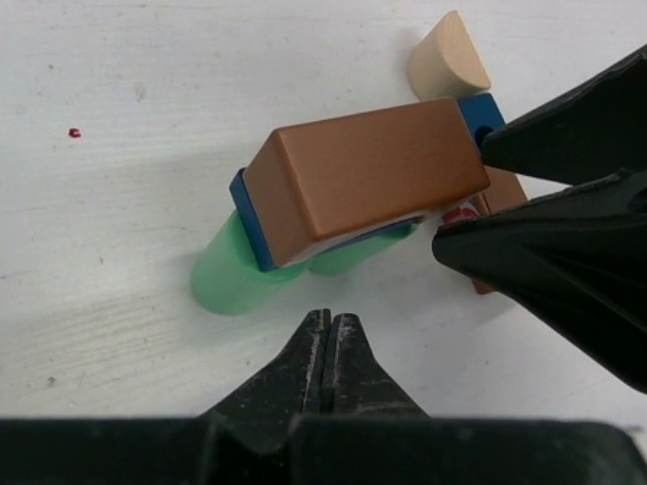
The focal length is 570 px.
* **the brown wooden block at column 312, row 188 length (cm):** 6.4
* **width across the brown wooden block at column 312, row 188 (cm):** 2.9
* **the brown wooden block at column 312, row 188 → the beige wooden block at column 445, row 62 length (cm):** 16.7
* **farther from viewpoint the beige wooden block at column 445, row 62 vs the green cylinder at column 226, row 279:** beige wooden block
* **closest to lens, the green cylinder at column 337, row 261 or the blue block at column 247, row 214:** blue block
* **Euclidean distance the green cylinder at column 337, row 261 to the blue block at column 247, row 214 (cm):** 6.9
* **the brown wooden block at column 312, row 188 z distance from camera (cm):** 13.6
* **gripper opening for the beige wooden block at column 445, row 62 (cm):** 3.6
